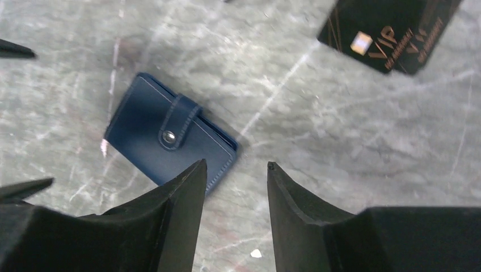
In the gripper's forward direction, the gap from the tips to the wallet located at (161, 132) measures 47 millimeters.
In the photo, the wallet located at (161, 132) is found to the left of the gripper.
